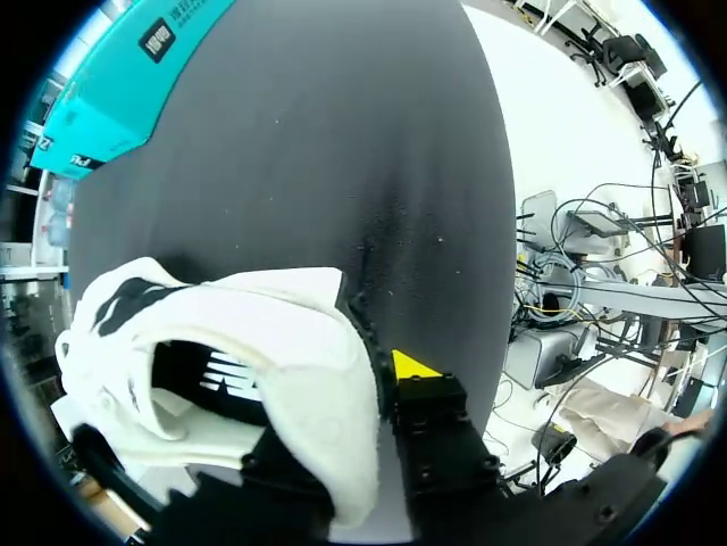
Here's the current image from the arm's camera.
Given the shoe seen at column 228, row 342 and point column 563, row 185, the farther one from the lens is point column 563, row 185.
The distance of the shoe seen at column 228, row 342 from point column 509, row 323 is about twenty-three centimetres.
Between point column 429, row 85 and point column 240, row 245, the distance is twenty-four centimetres.
The distance between the lens and point column 240, row 245 is eighteen centimetres.
Along the depth axis, point column 429, row 85 lies beyond point column 326, row 341 by ten centimetres.
Along the camera's viewing axis, point column 509, row 323 is twenty centimetres out.
